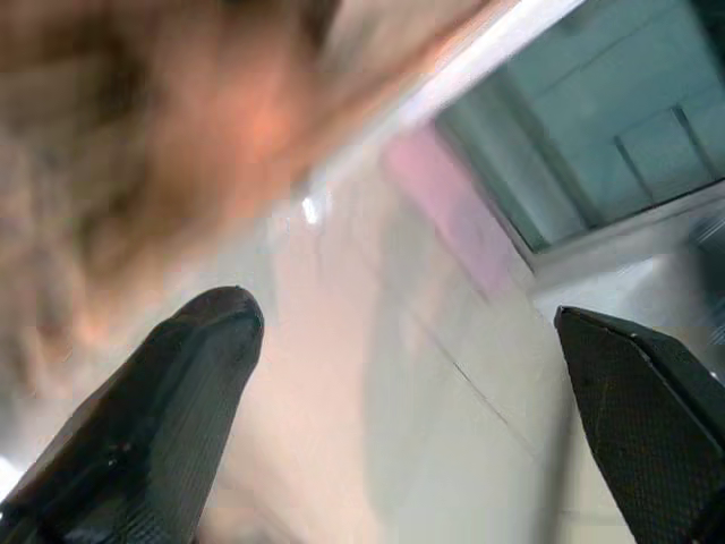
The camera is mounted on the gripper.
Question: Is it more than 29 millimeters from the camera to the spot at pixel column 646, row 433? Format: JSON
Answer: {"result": true}

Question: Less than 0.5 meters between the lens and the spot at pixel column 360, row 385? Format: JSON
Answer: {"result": false}

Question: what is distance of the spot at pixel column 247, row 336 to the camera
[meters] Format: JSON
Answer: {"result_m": 0.094}

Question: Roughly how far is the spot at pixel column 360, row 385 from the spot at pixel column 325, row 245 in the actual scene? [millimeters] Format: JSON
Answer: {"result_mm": 296}

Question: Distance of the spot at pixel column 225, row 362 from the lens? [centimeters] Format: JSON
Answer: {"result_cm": 8.1}

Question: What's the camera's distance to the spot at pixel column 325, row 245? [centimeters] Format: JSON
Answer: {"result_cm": 96.0}

